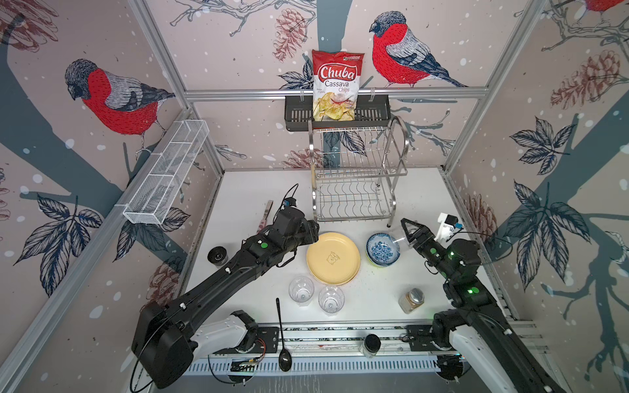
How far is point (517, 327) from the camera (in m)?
0.791
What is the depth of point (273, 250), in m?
0.551
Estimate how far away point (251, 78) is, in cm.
92.4
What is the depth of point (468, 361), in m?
0.588
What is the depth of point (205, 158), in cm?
116.8
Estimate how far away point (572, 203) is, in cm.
64.7
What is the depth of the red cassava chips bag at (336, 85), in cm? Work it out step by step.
Edge pixels: (313, 85), (358, 85)
Physical span: about 16.5 cm
Span in pixels = 358 - 313 = 45 px
Focal length: about 240 px
Depth = focal length * physical span / span in pixels = 240 * 16.5 / 45 = 88.0 cm
